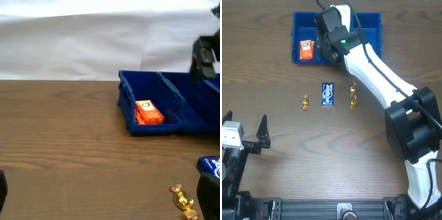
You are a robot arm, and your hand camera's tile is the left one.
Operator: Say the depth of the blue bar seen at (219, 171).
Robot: Approx. 11.7 inches
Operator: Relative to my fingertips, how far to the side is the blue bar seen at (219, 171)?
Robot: 6.9 inches to the right
